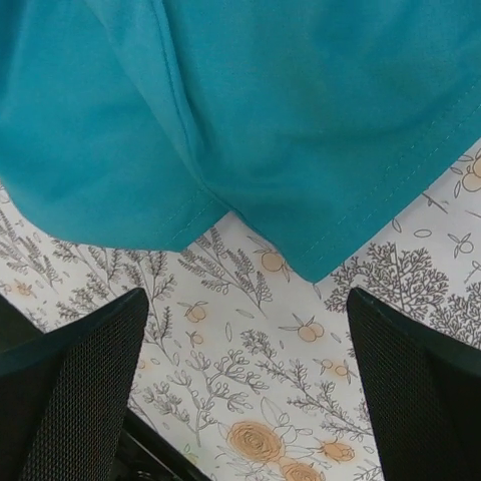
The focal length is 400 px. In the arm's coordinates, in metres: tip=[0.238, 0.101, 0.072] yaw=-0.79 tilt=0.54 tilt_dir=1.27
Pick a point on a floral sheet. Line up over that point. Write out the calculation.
Floral sheet: pixel (248, 383)
Where the gripper would land: (277, 242)
Gap right in the image ~ -0.019 m
Gap up in the image ~ -0.103 m
Image right, in the arm's axes = (cos(yaw), sin(yaw)) = (cos(-0.79), sin(-0.79)) = (0.704, -0.710)
Image up, in the arm's axes = (-sin(yaw), cos(yaw)) = (0.710, 0.704)
Move = gap right * image right + gap up * image up = -0.019 * (0.704, -0.710) + (-0.103) * (0.710, 0.704) = (-0.087, -0.059) m
New position = tip + move = (0.238, 0.101) + (-0.087, -0.059) = (0.151, 0.042) m
Length of the move = sqrt((-0.087)**2 + (-0.059)**2) = 0.105 m
Already lined up (within 0.02 m)? 0.105 >= 0.02, so no
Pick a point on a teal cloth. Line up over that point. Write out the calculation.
Teal cloth: pixel (130, 120)
Where the gripper would land: (277, 242)
Gap right in the image ~ -0.077 m
Gap up in the image ~ 0.056 m
Image right, in the arm's axes = (cos(yaw), sin(yaw)) = (cos(-0.79), sin(-0.79)) = (0.704, -0.710)
Image up, in the arm's axes = (-sin(yaw), cos(yaw)) = (0.710, 0.704)
Move = gap right * image right + gap up * image up = -0.077 * (0.704, -0.710) + 0.056 * (0.710, 0.704) = (-0.014, 0.094) m
New position = tip + move = (0.238, 0.101) + (-0.014, 0.094) = (0.224, 0.195) m
Length of the move = sqrt((-0.014)**2 + 0.094**2) = 0.095 m
Already lined up (within 0.02 m)? 0.095 >= 0.02, so no
